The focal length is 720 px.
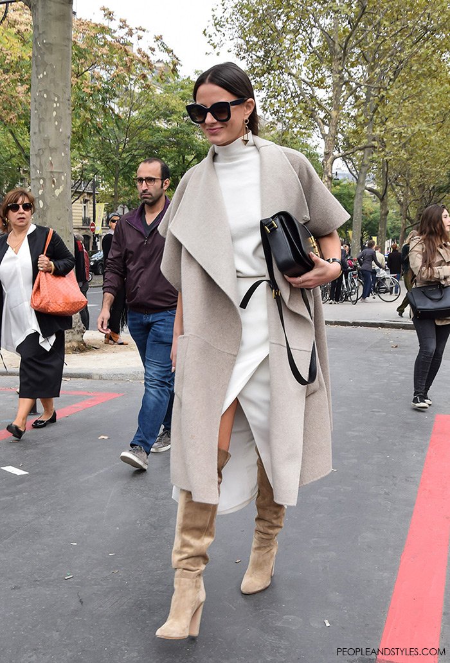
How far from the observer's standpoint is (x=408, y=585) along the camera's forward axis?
311 cm

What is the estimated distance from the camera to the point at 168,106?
1212 inches

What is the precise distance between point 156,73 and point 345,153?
6.80 m

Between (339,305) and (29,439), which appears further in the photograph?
(339,305)

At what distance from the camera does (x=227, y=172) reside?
267cm

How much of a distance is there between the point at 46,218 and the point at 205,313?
7636mm

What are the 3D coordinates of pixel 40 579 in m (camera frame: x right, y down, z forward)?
(-0.81, 1.09, 3.18)

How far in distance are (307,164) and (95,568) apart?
202 cm

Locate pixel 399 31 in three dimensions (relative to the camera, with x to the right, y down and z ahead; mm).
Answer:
(5565, -9583, 23031)

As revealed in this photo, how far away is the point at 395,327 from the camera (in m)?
14.2

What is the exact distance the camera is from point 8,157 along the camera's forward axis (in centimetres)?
3058

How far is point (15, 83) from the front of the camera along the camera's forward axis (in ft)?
67.4

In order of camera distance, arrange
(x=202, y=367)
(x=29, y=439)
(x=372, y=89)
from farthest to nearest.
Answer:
(x=372, y=89), (x=29, y=439), (x=202, y=367)

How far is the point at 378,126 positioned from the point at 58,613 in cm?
2597

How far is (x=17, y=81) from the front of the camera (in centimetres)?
2050

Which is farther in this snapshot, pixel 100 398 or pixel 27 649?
pixel 100 398

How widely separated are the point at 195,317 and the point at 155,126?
30.4 m

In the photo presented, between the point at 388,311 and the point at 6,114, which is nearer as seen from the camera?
the point at 388,311

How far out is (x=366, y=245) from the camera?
22.9m

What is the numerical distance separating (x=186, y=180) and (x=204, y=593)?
157 cm

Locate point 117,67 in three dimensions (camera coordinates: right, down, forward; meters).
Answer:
(-3.26, -8.05, 21.97)

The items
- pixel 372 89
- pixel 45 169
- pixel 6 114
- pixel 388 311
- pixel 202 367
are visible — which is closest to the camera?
pixel 202 367

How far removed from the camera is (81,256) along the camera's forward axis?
10766 mm
